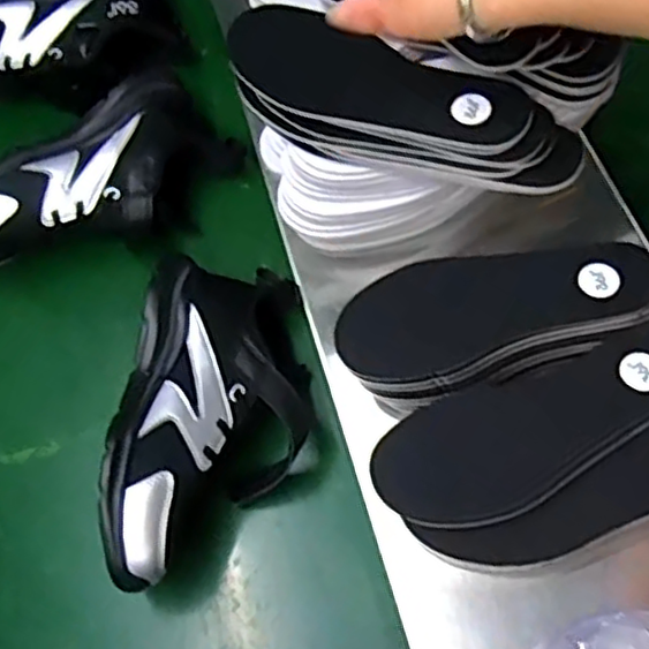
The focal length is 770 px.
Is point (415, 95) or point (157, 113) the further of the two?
point (157, 113)

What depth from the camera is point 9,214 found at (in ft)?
1.792

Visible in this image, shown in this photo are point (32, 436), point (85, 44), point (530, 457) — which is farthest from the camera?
point (85, 44)

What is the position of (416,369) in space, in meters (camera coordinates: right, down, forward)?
(0.055, 0.027, 0.458)

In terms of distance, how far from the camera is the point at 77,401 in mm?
556

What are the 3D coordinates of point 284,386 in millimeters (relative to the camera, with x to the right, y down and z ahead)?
(-25, 39, 484)

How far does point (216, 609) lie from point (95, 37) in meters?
0.469

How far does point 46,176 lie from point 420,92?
0.273m

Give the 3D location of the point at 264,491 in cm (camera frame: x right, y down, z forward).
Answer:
(-3.8, 10.8, 50.0)

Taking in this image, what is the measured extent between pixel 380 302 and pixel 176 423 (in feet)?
0.464

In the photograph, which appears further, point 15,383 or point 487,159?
point 15,383

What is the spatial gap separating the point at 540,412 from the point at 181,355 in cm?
21.7

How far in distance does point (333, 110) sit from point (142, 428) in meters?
0.223

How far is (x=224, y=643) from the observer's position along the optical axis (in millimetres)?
470

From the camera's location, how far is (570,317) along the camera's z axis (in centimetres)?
45.3

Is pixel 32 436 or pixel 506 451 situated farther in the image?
pixel 32 436

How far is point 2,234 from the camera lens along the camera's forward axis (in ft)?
1.805

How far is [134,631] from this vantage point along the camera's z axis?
1.606 ft

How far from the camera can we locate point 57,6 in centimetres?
64.1

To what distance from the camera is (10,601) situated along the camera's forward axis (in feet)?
1.621

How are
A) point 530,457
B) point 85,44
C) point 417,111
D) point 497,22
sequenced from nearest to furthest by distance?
point 497,22 < point 530,457 < point 417,111 < point 85,44

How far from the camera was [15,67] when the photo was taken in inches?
25.42

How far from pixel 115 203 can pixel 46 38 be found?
18.6 cm
